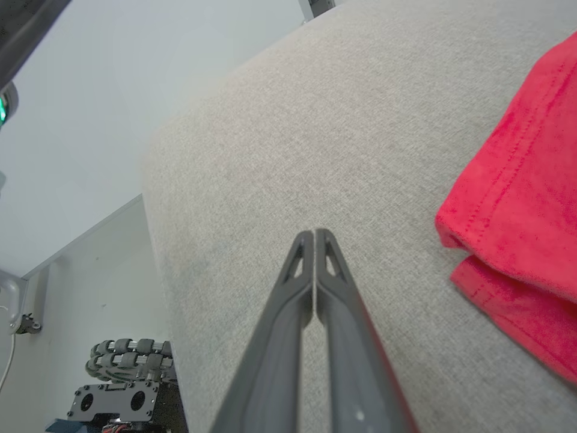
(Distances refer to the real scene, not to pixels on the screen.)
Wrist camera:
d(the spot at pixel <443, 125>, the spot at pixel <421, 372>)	158 millimeters
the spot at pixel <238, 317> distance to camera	198 millimeters
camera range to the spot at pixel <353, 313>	70 millimeters
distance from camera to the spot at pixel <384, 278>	158 millimeters
